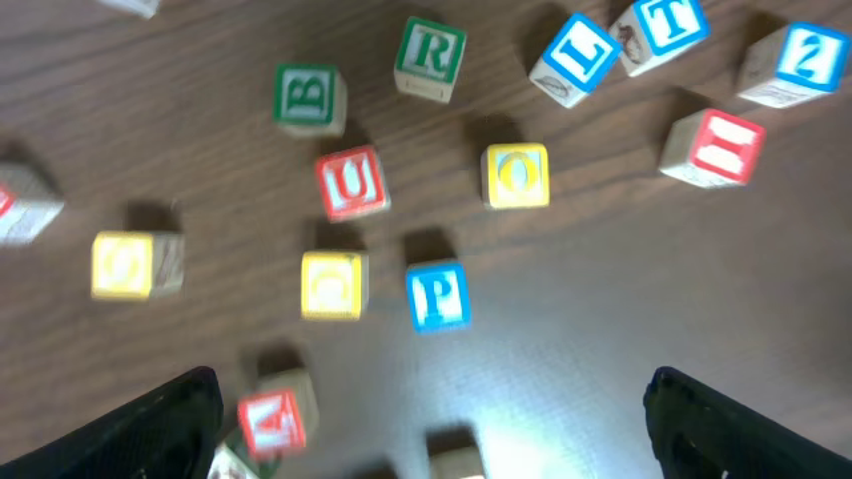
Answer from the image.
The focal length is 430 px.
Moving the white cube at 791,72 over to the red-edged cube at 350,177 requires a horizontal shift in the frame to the left.
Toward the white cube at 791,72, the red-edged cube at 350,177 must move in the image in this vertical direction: up.
